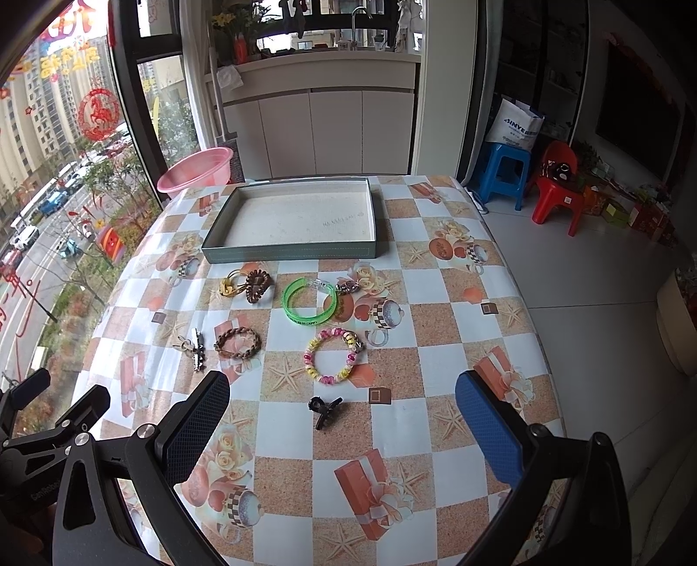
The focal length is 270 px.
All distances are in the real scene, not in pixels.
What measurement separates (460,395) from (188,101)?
1826 millimetres

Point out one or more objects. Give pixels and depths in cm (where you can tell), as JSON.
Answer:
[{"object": "silver clip", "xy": [196, 351], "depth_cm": 32.0}, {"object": "green bangle", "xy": [309, 301]}, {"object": "empty grey-green tray", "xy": [292, 255], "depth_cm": 41.6}, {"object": "pink-yellow bead bracelet", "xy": [333, 357]}, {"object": "braided brown bracelet", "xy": [238, 343]}]

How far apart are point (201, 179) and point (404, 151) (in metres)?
1.16

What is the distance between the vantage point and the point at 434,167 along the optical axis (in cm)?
136.8

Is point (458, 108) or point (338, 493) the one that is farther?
point (458, 108)

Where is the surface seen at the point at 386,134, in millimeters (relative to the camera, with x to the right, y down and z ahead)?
(260, -952, 1341)

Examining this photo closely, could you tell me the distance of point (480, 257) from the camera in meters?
0.41

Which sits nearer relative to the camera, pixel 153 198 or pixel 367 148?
pixel 153 198

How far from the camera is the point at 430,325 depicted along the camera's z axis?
13.51 inches

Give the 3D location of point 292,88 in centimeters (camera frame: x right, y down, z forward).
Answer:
(-26.7, -112.8, 110.5)

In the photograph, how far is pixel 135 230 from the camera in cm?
95.4

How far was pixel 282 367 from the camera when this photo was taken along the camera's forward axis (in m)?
0.31

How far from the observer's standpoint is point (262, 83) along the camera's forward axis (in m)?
1.06

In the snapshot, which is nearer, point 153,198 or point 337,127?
point 153,198

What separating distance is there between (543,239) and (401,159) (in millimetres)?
1057

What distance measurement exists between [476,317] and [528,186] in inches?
72.18

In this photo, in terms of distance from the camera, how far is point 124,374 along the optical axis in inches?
11.48

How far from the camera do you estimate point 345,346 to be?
0.33 metres
